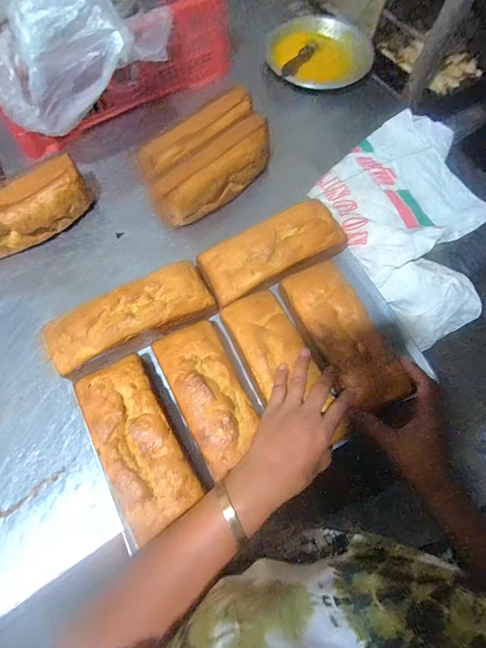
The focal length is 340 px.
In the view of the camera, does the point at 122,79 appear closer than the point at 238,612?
No

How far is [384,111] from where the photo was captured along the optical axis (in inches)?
27.25

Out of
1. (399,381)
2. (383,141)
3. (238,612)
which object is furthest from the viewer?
(383,141)

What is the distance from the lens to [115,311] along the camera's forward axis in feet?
1.395

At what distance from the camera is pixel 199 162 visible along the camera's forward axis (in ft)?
1.602

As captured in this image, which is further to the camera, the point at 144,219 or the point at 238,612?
the point at 144,219

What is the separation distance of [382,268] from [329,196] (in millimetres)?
162

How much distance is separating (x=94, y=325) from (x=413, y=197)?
1.782 feet

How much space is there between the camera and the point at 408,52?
2.315 ft

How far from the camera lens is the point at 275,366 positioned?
0.407 meters

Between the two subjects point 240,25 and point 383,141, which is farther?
point 240,25

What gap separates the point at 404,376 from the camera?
403 millimetres

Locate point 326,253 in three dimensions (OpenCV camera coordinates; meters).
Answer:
(0.118, -0.099, 0.474)

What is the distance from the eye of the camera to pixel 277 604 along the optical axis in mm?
214

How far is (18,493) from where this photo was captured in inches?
16.26

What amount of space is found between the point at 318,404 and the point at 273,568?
0.153m

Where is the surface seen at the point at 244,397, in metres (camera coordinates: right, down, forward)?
(0.002, 0.090, 0.409)

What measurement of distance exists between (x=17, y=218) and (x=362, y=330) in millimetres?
506

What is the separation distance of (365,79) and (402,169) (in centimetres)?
24.7

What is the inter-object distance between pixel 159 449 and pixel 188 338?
136mm

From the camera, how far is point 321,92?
68.1cm

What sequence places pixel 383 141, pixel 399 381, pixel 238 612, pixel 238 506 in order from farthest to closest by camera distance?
pixel 383 141 > pixel 399 381 > pixel 238 506 > pixel 238 612

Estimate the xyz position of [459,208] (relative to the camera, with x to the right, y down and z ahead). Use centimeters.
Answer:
(36.4, -19.5, 56.5)
